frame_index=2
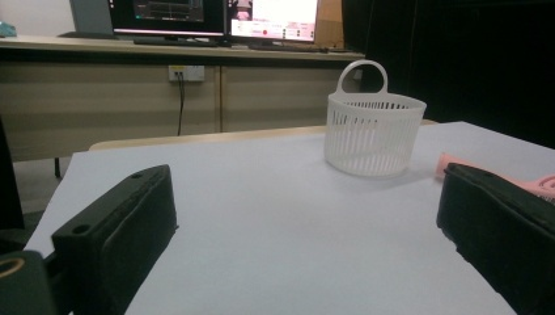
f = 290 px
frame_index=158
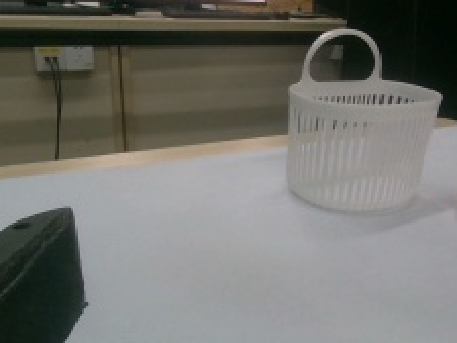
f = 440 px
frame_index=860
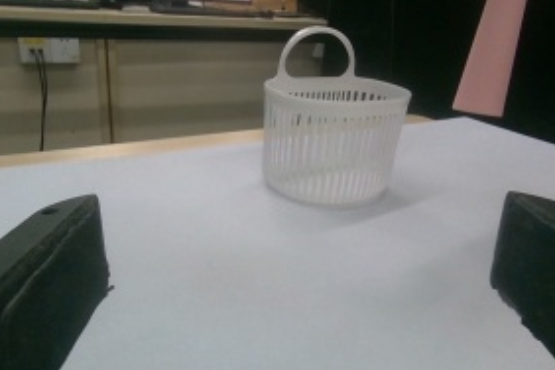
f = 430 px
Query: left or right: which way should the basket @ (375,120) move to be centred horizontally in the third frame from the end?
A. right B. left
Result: B. left
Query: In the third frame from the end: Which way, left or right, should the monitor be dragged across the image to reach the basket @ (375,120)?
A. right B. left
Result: A. right
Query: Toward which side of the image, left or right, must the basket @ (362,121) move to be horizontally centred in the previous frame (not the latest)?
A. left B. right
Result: A. left
